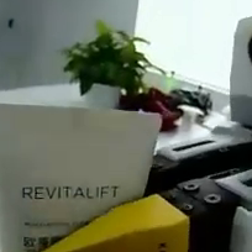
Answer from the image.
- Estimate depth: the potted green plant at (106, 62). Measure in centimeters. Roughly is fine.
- The camera is 100 cm from the potted green plant at (106, 62).
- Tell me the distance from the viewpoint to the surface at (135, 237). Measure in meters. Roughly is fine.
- 0.07 m.
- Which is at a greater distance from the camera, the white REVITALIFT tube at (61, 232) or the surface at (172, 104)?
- The surface at (172, 104) is more distant.
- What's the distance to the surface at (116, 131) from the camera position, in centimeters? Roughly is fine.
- About 8 cm from the camera.
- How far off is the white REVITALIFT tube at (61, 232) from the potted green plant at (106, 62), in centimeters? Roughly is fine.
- About 97 cm apart.
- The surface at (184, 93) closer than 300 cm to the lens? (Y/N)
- Y
